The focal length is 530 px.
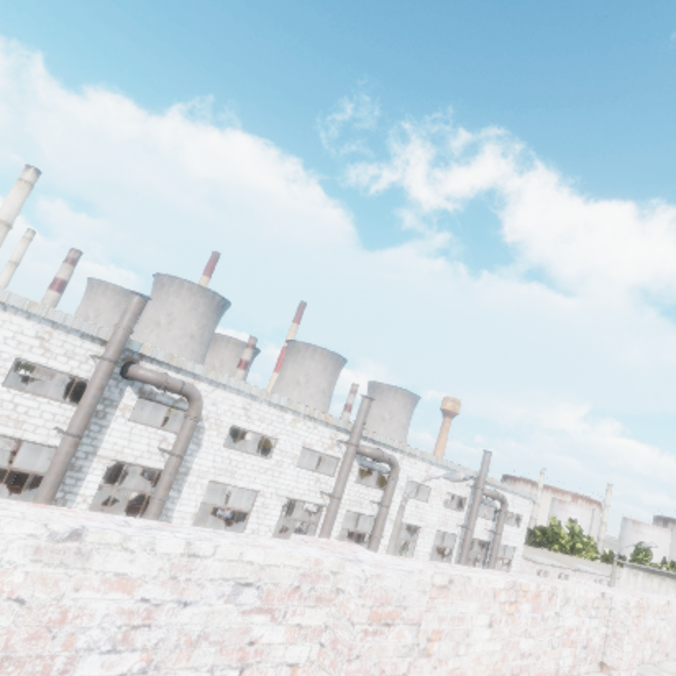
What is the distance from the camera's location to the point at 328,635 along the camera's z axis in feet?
9.77

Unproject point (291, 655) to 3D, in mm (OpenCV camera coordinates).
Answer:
(-218, 1633, 2869)

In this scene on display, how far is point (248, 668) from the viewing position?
270 cm

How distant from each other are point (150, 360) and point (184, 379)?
175 centimetres

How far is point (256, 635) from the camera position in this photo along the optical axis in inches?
107

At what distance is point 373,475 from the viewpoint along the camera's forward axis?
36114 mm

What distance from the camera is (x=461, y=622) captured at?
154 inches

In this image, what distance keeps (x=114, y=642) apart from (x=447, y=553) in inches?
1569

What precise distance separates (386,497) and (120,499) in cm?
2690

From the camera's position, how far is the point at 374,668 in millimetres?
3003

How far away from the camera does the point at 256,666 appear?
2.73 metres

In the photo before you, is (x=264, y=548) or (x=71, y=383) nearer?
(x=264, y=548)

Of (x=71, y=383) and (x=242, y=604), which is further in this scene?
(x=71, y=383)

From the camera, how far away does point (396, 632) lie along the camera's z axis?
3.11 metres

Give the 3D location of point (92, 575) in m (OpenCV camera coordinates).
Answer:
(-0.92, 0.91, 2.20)

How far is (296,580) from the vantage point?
2.86 meters

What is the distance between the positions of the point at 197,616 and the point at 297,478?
26009 mm

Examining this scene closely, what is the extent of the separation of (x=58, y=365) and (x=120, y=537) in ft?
66.2

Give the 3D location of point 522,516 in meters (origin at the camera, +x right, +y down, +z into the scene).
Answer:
(15.75, 14.97, 43.88)

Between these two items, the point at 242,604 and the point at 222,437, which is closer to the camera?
the point at 242,604

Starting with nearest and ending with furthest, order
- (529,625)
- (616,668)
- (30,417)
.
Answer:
1. (529,625)
2. (616,668)
3. (30,417)

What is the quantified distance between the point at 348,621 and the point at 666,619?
23.0 feet

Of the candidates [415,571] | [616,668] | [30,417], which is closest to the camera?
[415,571]
